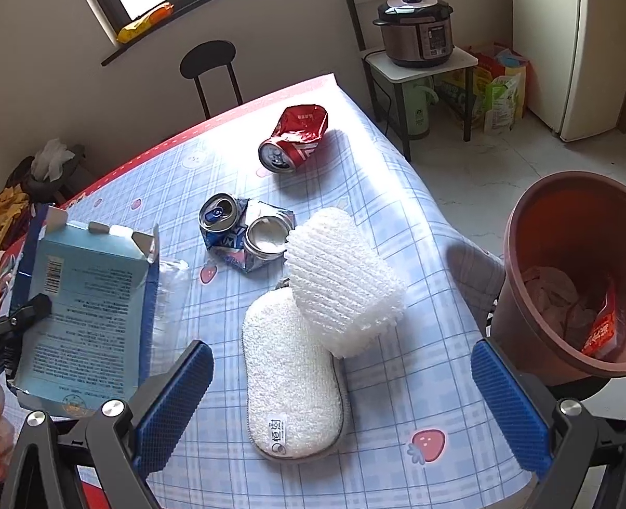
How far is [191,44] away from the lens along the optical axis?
1.046 metres

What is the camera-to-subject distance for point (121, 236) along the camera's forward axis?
0.244 metres

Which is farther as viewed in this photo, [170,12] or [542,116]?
[542,116]

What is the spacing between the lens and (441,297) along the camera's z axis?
218 millimetres

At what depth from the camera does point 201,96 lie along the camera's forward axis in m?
1.103

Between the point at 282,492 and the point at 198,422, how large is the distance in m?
0.108

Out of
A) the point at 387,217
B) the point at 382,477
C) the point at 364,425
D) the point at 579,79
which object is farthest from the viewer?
the point at 579,79

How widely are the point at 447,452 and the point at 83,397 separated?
27.6 centimetres

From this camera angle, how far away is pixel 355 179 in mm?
336

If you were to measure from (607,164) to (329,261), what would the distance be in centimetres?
160.1

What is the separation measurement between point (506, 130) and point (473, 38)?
1.743ft

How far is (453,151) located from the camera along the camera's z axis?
1.295m

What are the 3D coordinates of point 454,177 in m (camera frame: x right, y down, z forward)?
(0.588, -0.326, 1.222)

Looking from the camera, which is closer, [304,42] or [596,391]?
[596,391]

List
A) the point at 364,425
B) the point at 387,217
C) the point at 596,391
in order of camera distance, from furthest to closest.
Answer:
the point at 596,391
the point at 387,217
the point at 364,425

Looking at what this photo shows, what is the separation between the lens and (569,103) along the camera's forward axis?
3.080 ft

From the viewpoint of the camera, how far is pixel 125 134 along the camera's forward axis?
1.261 meters

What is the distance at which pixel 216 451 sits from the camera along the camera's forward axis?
24.6 cm

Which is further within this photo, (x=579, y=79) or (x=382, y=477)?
(x=579, y=79)

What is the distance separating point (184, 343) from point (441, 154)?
52.55 inches

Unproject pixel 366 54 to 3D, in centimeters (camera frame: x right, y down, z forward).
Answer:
(22.0, -88.3, 120.0)

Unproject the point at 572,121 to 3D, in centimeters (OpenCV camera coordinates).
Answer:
(115.2, -60.0, 99.1)

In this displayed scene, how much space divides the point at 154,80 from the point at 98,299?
1.302 m
